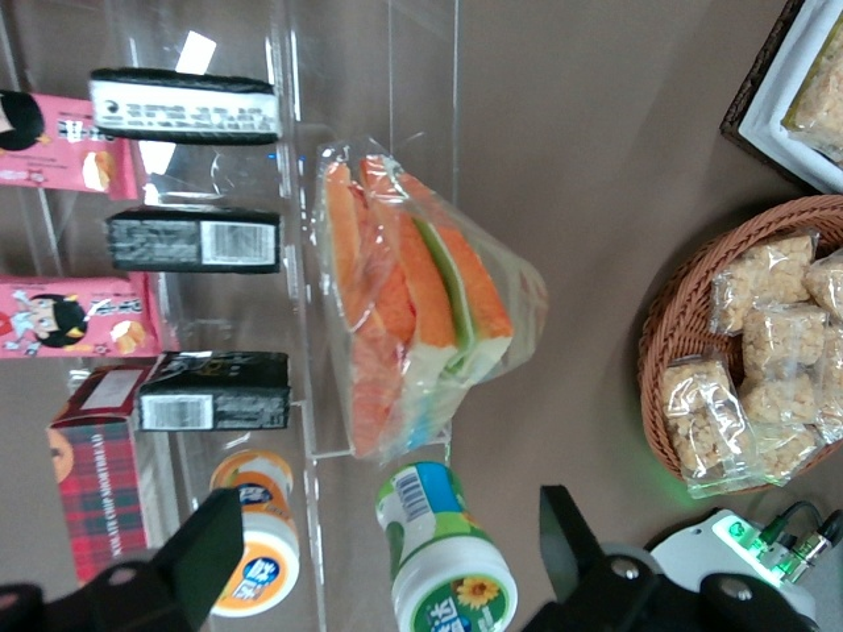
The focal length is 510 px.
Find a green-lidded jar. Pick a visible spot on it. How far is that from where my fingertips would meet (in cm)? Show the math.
Where the fingertips would meet: at (395, 491), depth ≈ 15.5 cm
Green-lidded jar: at (452, 578), depth ≈ 21.5 cm
Forward = object depth - fingertip depth = 21.5 - 15.5 = 6.0 cm
Right of the fingertips ≈ 2.0 cm
Down from the fingertips ≈ 5.8 cm
Distance = √(forward² + right² + down²) = √(6.0² + 2.0² + 5.8²) = 8.6 cm
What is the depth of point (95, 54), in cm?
31.8
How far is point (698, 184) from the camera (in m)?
0.448
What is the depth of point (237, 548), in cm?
13.7
